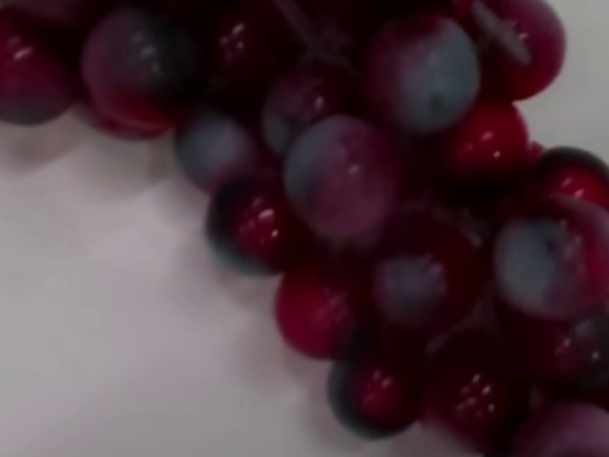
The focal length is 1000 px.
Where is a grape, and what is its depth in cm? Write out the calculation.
Pixel: (421, 65)
Endpoints: (421, 14), (421, 133)
Size in the image = 133 − 14 = 119 px
Real size ≈ 1.8 cm
Distance from the camera = focal length × real size ÷ size in the image = 1000 × 1.8 ÷ 119 = 15.1 cm
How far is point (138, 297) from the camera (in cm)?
17.9
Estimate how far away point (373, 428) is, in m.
0.17
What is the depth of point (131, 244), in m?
0.18
